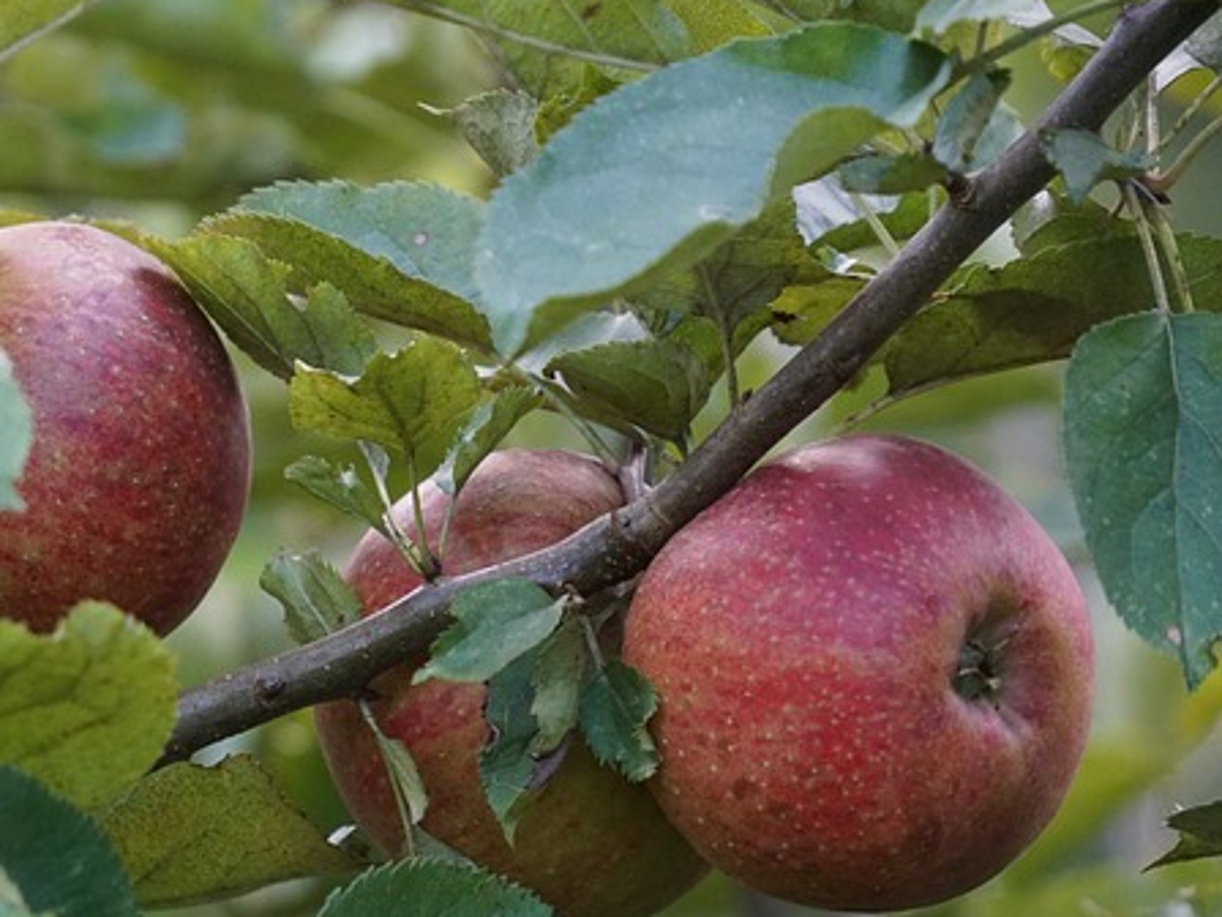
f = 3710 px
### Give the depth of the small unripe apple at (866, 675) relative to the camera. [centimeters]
roughly 56.0 centimeters

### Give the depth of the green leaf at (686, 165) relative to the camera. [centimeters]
roughly 50.4 centimeters

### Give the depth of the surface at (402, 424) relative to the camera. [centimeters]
roughly 59.3 centimeters

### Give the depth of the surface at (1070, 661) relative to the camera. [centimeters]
roughly 59.5 centimeters

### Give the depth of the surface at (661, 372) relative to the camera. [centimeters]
roughly 57.7 centimeters

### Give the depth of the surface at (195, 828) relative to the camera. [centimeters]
roughly 59.8 centimeters

